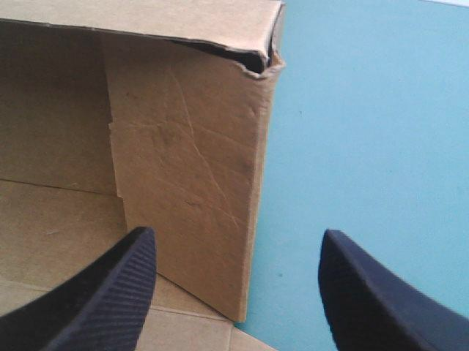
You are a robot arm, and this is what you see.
Ignoring left-right and up-down, how far ahead of the fingers along the gripper's pointing direction is the box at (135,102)? Answer in cm. Just the number.
Answer:
9.8
How much up-down offset separates the box from the TCP's approach line in the tool frame? Answer in cm. Just the number. Positive means up.
Answer:
3.1
Is the box on the left or right of the gripper as seen in the photo?
Answer:
left
